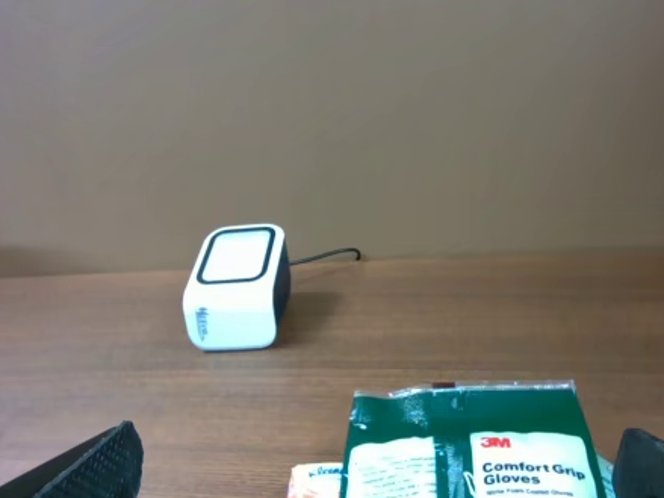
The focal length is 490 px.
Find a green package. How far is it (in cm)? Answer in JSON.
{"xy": [471, 469], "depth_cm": 25.0}
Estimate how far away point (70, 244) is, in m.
0.689
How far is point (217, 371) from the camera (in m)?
0.447
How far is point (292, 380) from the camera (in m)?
0.423
